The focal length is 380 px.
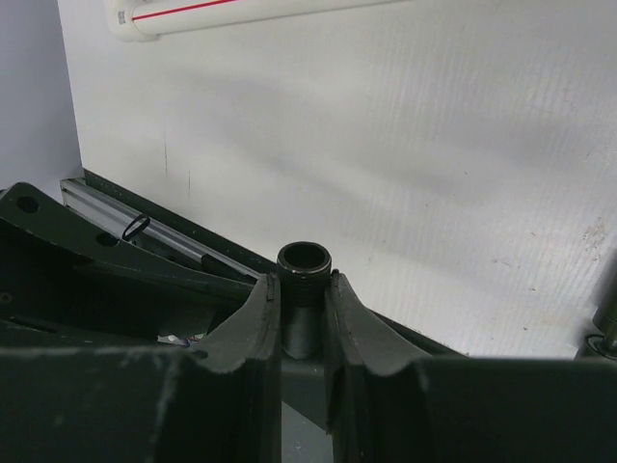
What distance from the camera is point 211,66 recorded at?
13.27 inches

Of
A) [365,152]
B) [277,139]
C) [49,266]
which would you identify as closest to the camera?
[49,266]

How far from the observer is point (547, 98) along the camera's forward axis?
0.201 m

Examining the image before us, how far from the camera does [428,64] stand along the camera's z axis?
231 mm

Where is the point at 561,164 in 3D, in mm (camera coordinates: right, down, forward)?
(139, -40, 206)

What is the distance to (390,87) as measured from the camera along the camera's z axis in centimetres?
24.9

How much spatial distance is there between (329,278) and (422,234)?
0.503 ft

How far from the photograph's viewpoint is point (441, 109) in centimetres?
23.5

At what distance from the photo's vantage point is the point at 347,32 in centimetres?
25.5

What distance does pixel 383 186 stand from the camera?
0.274m

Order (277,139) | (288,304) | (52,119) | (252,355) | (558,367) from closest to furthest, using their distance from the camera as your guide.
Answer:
(558,367) < (252,355) < (288,304) < (277,139) < (52,119)

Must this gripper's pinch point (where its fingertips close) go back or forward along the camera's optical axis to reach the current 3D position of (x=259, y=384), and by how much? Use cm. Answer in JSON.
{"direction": "back", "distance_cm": 9.2}

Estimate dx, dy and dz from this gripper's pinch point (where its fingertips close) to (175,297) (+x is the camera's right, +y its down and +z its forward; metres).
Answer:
(-0.058, 0.010, 0.017)

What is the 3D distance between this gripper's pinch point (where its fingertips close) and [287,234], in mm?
196

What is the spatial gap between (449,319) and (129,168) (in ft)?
1.346

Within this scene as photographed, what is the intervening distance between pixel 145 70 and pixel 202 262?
21.4cm

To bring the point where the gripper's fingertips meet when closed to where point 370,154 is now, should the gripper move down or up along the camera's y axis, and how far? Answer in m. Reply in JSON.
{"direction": "up", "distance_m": 0.076}

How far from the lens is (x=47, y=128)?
0.538 meters

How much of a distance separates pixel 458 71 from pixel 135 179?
1.298 feet

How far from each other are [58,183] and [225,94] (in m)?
0.406

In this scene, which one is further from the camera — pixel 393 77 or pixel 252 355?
pixel 393 77

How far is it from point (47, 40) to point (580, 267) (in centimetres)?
64.7

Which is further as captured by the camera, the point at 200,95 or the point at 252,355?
the point at 200,95

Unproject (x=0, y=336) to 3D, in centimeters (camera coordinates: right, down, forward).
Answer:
(-10.3, 3.3, 12.4)

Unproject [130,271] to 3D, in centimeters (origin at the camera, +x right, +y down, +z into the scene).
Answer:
(-7.6, 1.5, 15.9)

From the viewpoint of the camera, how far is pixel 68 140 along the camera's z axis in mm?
567
